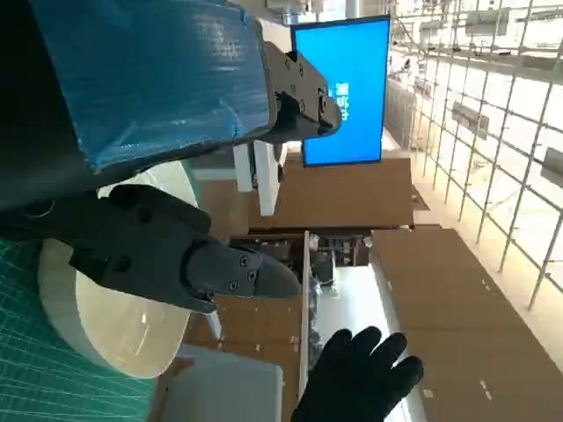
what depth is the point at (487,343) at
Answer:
Roughly 2.15 meters.
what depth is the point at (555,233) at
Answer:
Roughly 2.83 meters.
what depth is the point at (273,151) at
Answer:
Roughly 1.45 meters.
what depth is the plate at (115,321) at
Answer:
Roughly 0.36 meters.
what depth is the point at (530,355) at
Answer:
Roughly 2.06 meters.
